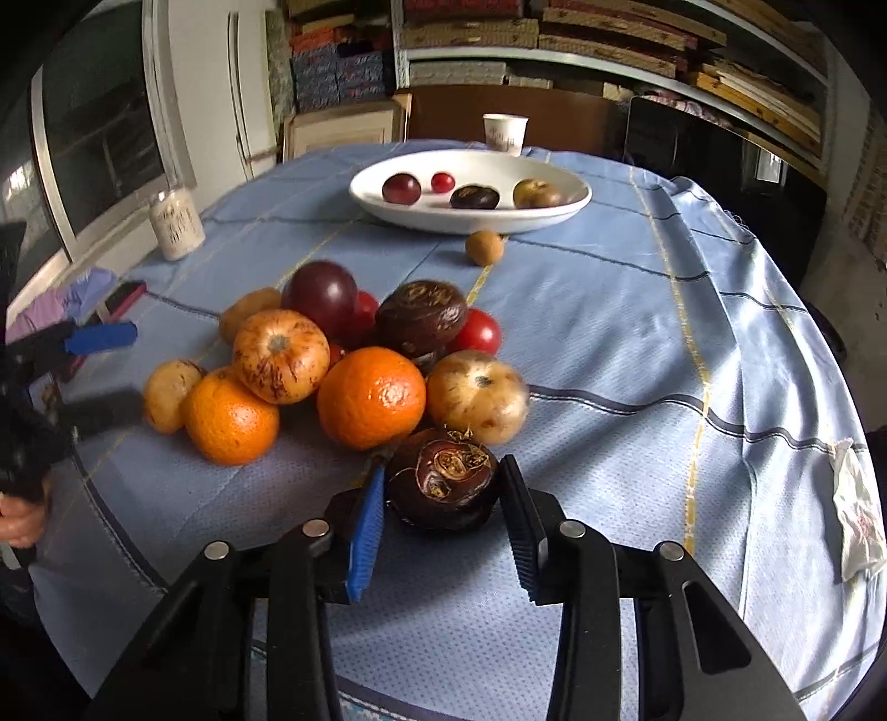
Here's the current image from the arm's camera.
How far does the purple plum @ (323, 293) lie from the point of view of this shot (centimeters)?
14.6cm.

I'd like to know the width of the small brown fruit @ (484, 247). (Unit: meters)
Something like 0.028m.

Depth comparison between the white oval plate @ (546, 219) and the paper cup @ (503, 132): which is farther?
The farther one is the paper cup.

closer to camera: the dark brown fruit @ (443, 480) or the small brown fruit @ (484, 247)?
the dark brown fruit

